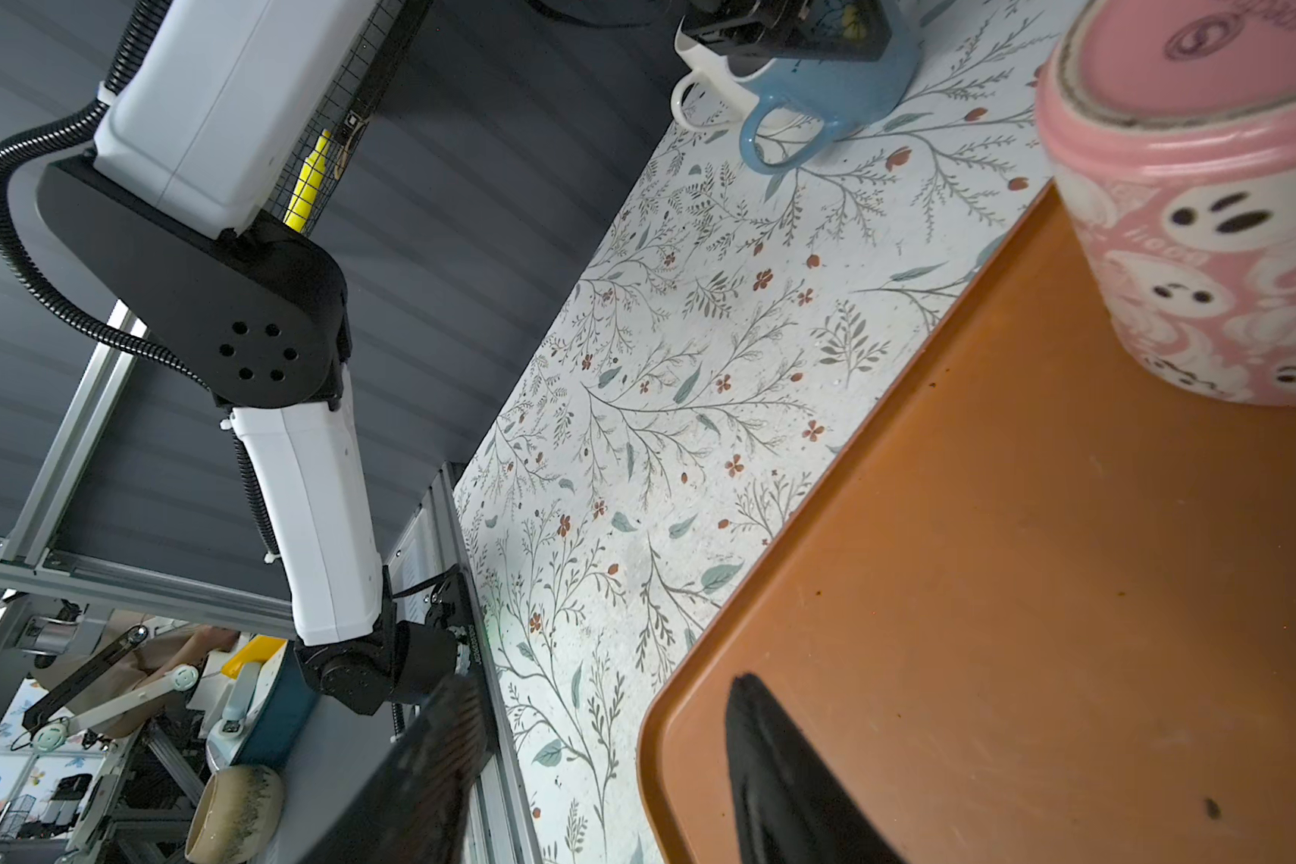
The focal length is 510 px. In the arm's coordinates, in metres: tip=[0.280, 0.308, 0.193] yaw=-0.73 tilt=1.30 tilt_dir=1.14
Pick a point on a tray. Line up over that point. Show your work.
Tray: pixel (1042, 595)
Spot straight below the gripper: (947, 781)
Error right in the picture: about 0.054 m
Error up in the picture: about 0.049 m
Picture right, in the arm's axes = (cos(yaw), sin(yaw)) = (cos(-0.73), sin(-0.73)) = (0.745, -0.667)
Picture up, in the arm's axes = (-sin(yaw), cos(yaw)) = (0.667, 0.745)
Move = error right * picture right + error up * picture up = 0.054 * (0.745, -0.667) + 0.049 * (0.667, 0.745) = (0.073, 0.000) m
Goal = tip + move = (0.280, 0.308) + (0.073, 0.000) = (0.353, 0.308) m
Length of the move = sqrt(0.073^2 + 0.000^2) = 0.073 m
Lined up already (within 0.02 m)? 0.073 >= 0.02, so no
